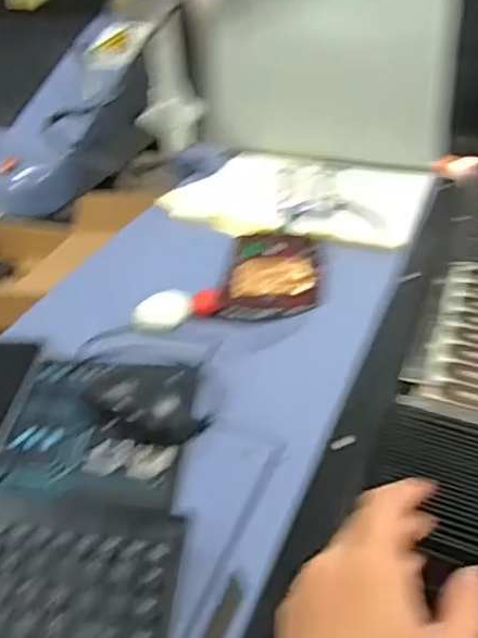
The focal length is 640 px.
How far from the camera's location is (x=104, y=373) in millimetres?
613

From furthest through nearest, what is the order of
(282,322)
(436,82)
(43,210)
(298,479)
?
(43,210) > (436,82) > (282,322) > (298,479)

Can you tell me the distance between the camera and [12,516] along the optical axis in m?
0.456

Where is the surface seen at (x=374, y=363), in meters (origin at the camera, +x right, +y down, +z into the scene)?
(0.126, 0.040, 0.627)

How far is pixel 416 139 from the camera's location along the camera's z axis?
98.9 centimetres

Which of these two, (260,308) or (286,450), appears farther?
(260,308)

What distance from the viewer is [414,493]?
37.6 centimetres

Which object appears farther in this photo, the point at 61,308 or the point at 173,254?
the point at 173,254

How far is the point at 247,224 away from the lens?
0.870 metres

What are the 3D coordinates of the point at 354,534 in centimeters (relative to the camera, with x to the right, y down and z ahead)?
(5.8, 10.9, 35.3)

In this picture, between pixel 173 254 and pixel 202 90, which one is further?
pixel 202 90

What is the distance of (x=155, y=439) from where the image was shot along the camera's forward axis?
0.548 meters

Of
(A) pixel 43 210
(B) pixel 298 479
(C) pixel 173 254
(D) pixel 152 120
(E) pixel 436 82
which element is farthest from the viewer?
(A) pixel 43 210

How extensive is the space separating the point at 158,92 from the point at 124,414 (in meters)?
0.695

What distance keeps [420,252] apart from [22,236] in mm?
919

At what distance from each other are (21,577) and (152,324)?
0.329 meters

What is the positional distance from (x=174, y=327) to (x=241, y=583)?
1.021ft

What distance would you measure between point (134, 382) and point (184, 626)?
22.9 centimetres

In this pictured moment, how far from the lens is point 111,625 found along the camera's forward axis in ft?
1.310

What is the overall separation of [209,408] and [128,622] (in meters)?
0.211

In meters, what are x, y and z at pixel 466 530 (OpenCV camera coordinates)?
(0.163, 0.151, 0.504)

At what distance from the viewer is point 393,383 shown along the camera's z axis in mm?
610

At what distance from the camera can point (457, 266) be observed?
773 mm
